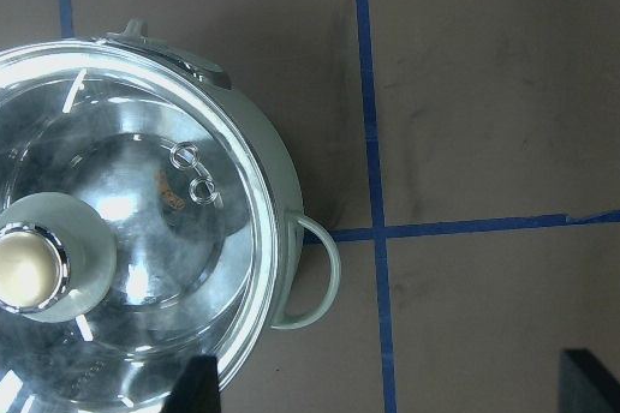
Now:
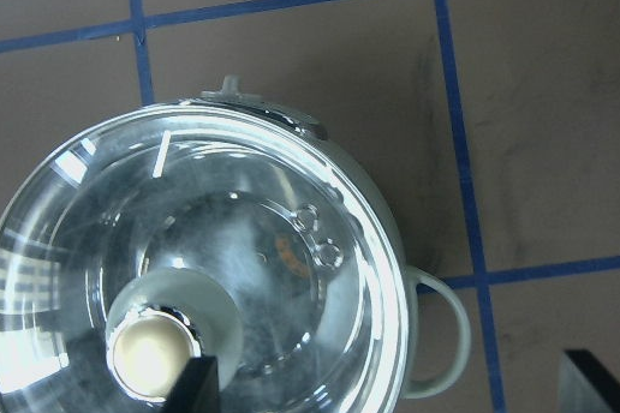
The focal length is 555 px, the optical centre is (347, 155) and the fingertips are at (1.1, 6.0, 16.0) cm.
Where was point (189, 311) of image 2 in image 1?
[62, 233]
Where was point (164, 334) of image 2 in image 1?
[36, 251]
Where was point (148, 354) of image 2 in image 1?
[18, 268]
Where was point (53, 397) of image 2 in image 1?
out of view
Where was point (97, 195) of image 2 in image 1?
[2, 125]
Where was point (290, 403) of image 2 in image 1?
[170, 340]
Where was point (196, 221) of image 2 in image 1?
[101, 161]
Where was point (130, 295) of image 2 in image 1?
[9, 213]
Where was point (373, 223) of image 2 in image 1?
[254, 169]
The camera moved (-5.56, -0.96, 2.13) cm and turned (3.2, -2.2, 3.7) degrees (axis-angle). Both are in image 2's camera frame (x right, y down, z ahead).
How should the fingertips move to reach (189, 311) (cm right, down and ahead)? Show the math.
In image 1: (62, 233)
Lens distortion: small
With the camera's turn undone = (62, 233) rotated by (-3.2, 2.2, -3.7) degrees = (92, 281)
Shift in x = 92 - 189 = -97 px
Pixels from centre = 92 - 347 = -255 px
Depth = (focal length * move right - pixels from centre * move ahead) / shift = (555 * (-5.56) - (-255) * 2.13) / (-97) = (-3085.8 - (-543.15)) / (-97) = -2542.65 / (-97) = 26.2 cm
Right of the camera = (x - centre x) * depth / focal length = (189 - 347) * 26.2 / 555 = -7.5 cm
Down from the camera = (y - centre y) * depth / focal length = (311 - 155) * 26.2 / 555 = 7.4 cm
Offset = (right, down, depth) - fingertips = (-7.5, 7.4, 26.2) - (1.1, 6.0, 16.0) = (-8.6, 1.4, 10.2) cm
If I closed now, would that point be between the fingertips? no
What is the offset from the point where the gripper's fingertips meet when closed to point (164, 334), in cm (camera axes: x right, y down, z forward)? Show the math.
In image 1: (36, 251)
Lens distortion: small
With the camera's turn undone = (36, 251) rotated by (-3.2, 2.2, -3.7) degrees = (68, 300)
Shift in x = 68 - 164 = -96 px
Pixels from centre = 68 - 347 = -279 px
Depth = (focal length * move right - pixels from centre * move ahead) / shift = (555 * (-5.56) - (-279) * 2.13) / (-96) = (-3085.8 - (-594.27)) / (-96) = -2491.53 / (-96) = 26.0 cm
Right of the camera = (x - centre x) * depth / focal length = (164 - 347) * 26.0 / 555 = -8.6 cm
Down from the camera = (y - centre y) * depth / focal length = (334 - 155) * 26.0 / 555 = 8.4 cm
Offset = (right, down, depth) - fingertips = (-8.6, 8.4, 26.0) - (1.1, 6.0, 16.0) = (-9.7, 2.4, 10.0) cm
If I closed now, would that point be between the fingertips? no
